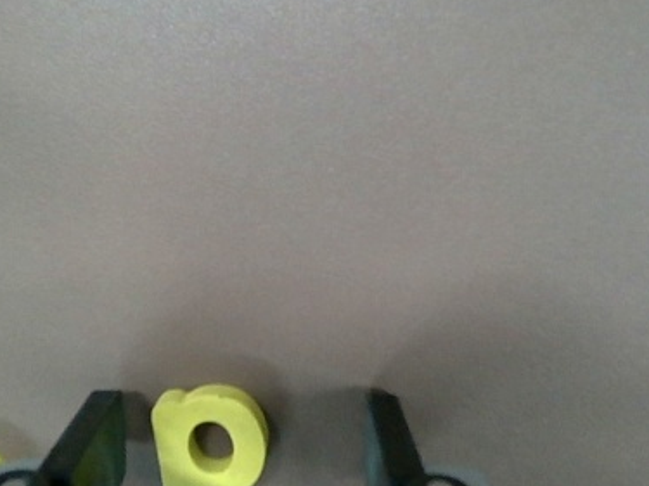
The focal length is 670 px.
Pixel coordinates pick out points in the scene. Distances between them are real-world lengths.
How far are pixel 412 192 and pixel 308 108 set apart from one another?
30mm

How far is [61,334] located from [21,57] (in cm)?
6.6

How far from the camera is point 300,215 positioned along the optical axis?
0.501 feet

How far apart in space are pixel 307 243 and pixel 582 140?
0.212 ft

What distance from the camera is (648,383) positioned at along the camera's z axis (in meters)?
0.155

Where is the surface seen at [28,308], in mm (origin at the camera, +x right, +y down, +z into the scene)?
(-71, 16, 158)

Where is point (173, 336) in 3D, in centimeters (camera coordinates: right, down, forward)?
(-3.5, 2.2, 15.8)

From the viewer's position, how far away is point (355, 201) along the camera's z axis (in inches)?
5.97

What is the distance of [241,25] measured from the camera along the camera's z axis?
14.7 centimetres

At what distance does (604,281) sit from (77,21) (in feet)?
0.436

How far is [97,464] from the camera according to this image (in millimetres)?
139

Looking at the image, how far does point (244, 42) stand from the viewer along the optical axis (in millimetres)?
147

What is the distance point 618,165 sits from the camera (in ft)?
0.487

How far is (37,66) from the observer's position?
150 mm

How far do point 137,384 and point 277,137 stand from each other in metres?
0.067

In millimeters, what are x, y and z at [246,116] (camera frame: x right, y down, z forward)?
(-18, -29, 150)

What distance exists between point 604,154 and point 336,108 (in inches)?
2.35

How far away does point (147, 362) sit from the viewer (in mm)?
159
